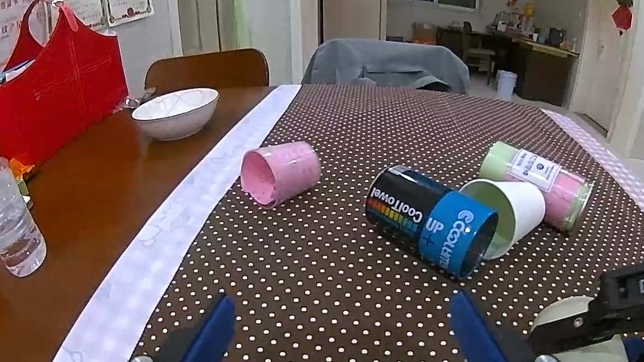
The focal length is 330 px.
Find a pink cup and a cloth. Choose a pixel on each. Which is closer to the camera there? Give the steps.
Pink cup: pixel (279, 173), depth ≈ 33.2 cm
Cloth: pixel (339, 306), depth ≈ 25.3 cm
Depths: 25.3 < 33.2
Closer: cloth
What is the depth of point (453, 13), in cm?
412.3
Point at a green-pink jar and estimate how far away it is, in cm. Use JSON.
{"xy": [536, 182], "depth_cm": 31.8}
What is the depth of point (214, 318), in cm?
9.4
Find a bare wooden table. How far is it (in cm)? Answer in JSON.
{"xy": [95, 198], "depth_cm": 37.5}
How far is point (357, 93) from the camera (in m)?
0.712
